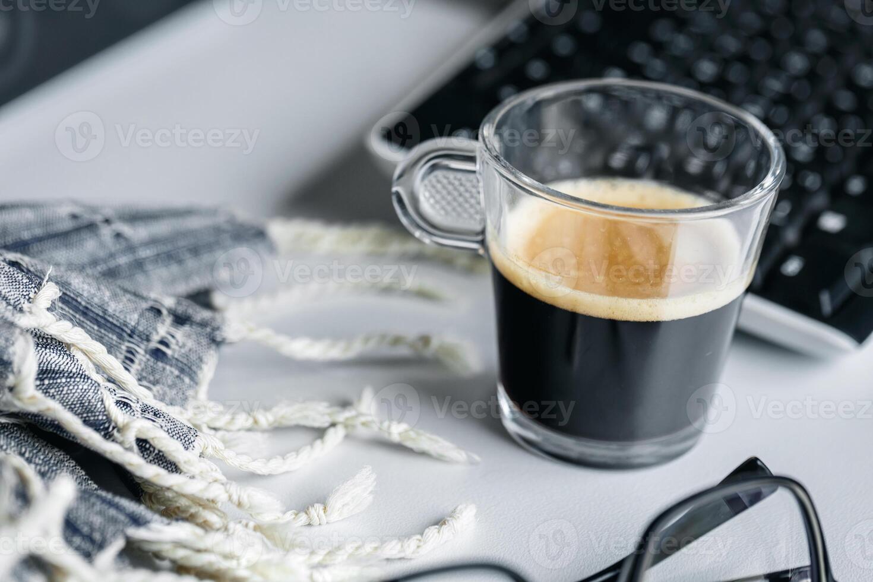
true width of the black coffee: 5 cm.
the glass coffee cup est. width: 7 cm.
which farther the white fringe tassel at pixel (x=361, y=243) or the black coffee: The white fringe tassel.
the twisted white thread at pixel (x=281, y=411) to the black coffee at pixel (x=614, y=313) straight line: 7 cm.
